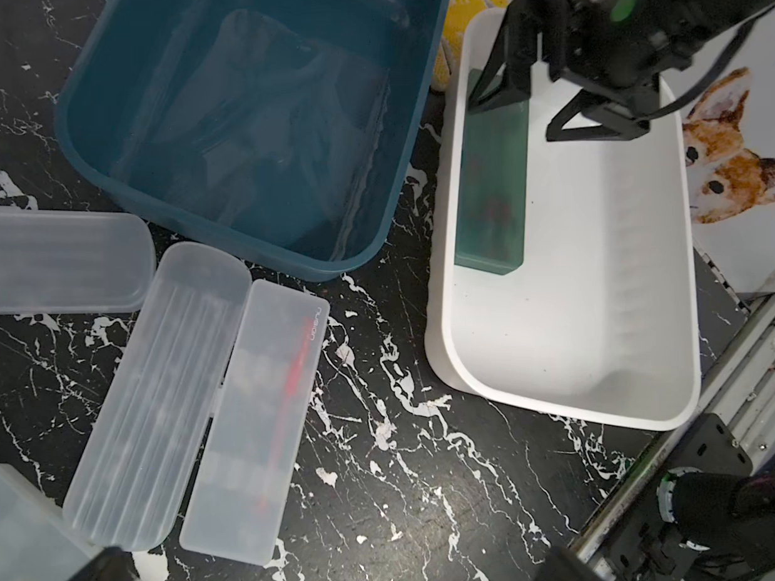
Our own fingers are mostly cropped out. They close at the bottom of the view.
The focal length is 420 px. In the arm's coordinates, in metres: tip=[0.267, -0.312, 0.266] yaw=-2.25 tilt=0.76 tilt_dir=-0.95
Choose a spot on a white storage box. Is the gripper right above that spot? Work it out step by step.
White storage box: at (570, 336)
Spot straight below the gripper: (260, 486)
Gap right in the picture ≈ 0.302 m
Gap up in the picture ≈ 0.128 m
Picture right, in the arm's axes = (cos(yaw), sin(yaw)) = (cos(-2.25), sin(-2.25)) = (-0.628, -0.778)
Picture up, in the arm's axes = (-sin(yaw), cos(yaw)) = (0.778, -0.628)
Move = gap right × picture right + gap up × picture up = 0.302 × (-0.628, -0.778) + 0.128 × (0.778, -0.628) = (-0.090, -0.315) m
Target = tip + move = (0.267, -0.312) + (-0.090, -0.315) = (0.177, -0.627) m
Length of the move = √((-0.090)² + (-0.315)²) = 0.328 m
Lined up (within 0.02 m)? 0.328 ≥ 0.02, so no
